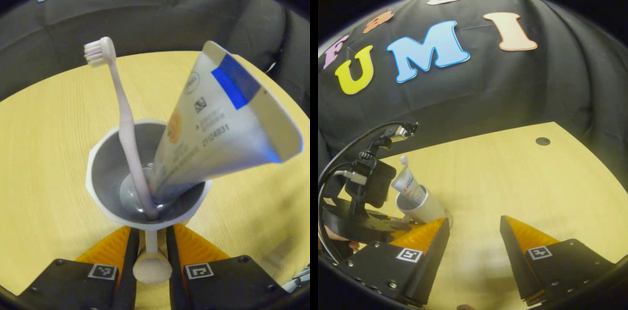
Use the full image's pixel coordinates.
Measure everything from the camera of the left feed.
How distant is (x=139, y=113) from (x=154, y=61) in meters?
0.22

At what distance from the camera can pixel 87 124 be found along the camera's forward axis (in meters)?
0.24

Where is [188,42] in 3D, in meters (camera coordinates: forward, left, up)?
(0.418, -0.128, 0.461)

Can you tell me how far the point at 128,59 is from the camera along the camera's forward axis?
0.34 meters

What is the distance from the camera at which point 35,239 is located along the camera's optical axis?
0.15 metres

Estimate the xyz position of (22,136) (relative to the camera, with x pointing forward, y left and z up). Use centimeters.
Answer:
(22.5, 26.2, 4.4)

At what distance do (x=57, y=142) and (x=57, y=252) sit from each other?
7.92 inches

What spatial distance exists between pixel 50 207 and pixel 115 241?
15.3 centimetres

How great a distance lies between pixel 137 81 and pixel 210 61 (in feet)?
0.97

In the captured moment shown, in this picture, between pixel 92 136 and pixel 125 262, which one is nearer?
pixel 125 262

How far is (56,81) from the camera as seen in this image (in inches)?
11.80

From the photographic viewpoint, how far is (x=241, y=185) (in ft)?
0.67

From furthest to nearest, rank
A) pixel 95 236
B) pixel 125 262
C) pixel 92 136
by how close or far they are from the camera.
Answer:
pixel 92 136 → pixel 95 236 → pixel 125 262

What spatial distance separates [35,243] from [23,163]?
15.7cm

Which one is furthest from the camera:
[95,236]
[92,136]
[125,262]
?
[92,136]

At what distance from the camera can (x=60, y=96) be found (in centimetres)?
27.1

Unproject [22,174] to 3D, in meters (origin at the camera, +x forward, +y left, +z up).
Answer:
(0.195, 0.228, -0.036)

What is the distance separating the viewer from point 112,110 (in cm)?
25.7

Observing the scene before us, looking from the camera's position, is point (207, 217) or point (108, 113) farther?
point (108, 113)

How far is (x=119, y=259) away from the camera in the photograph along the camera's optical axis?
73 mm

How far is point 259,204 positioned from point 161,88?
0.968 ft

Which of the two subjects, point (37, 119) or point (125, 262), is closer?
point (125, 262)

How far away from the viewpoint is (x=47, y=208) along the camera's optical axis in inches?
7.05
